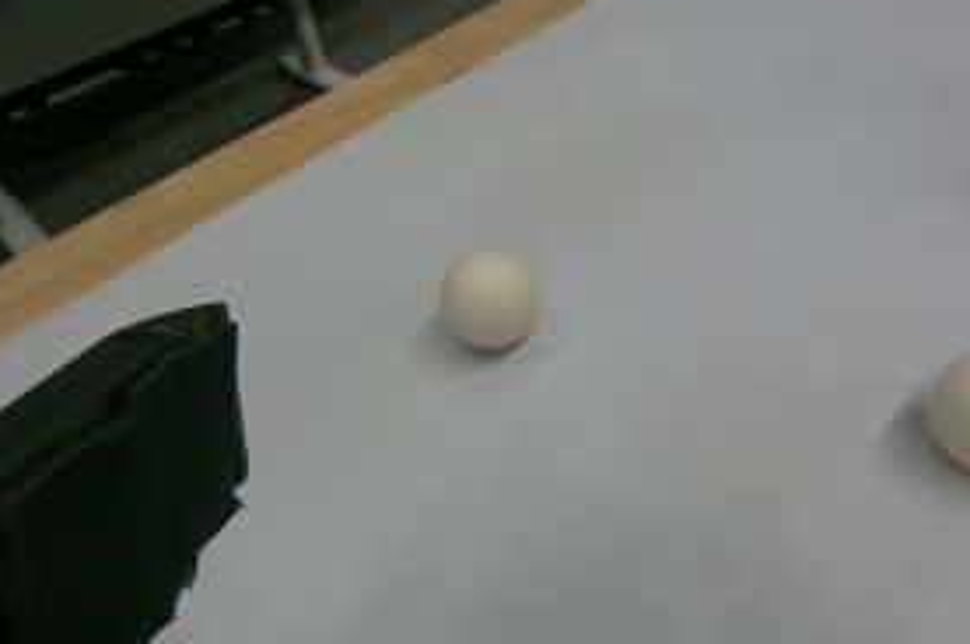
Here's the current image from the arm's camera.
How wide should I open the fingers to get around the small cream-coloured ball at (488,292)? Around 3.7 centimeters
